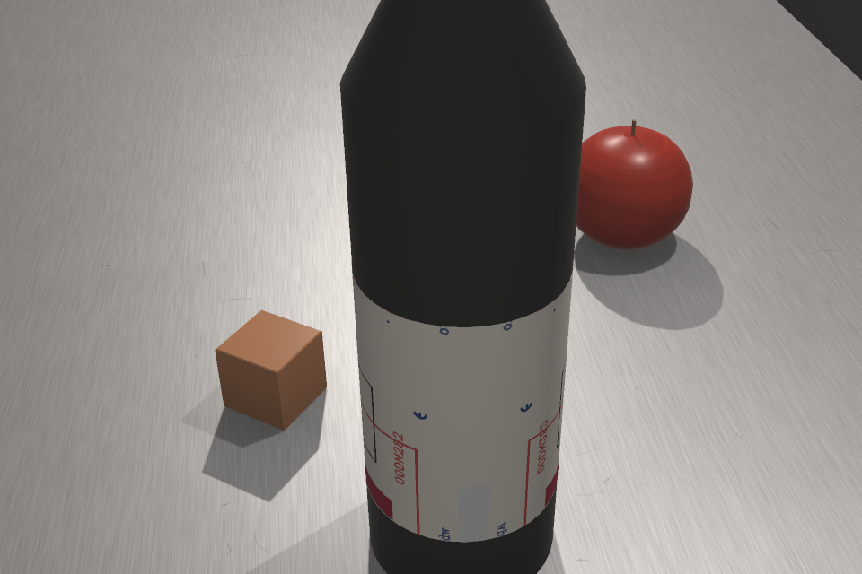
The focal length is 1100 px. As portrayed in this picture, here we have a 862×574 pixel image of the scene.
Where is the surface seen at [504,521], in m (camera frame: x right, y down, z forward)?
(0.031, 0.100, 0.465)

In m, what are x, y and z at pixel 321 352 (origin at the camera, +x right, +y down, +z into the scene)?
(-0.059, 0.036, 0.596)

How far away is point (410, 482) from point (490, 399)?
0.059m

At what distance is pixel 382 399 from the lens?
0.440 metres

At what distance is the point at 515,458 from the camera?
447mm

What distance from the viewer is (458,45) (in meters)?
0.353

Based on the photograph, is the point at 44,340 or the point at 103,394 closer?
the point at 103,394

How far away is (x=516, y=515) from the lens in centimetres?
46.7

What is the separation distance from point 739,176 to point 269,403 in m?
0.409

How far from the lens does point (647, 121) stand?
877 mm

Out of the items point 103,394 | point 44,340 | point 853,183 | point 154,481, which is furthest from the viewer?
point 853,183

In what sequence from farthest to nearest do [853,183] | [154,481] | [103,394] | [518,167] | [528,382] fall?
[853,183]
[103,394]
[154,481]
[528,382]
[518,167]

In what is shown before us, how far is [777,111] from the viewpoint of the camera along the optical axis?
0.888 meters

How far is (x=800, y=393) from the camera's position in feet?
1.981

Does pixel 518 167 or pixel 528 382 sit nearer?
pixel 518 167

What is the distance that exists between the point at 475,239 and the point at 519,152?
0.035 m

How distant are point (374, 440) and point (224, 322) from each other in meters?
0.231

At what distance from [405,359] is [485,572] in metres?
0.121

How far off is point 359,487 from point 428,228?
0.212m

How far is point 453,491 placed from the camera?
1.477ft

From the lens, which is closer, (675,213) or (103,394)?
(103,394)

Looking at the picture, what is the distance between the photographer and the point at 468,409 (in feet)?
1.391

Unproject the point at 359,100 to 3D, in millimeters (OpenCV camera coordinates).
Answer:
(-24, -64, 372)
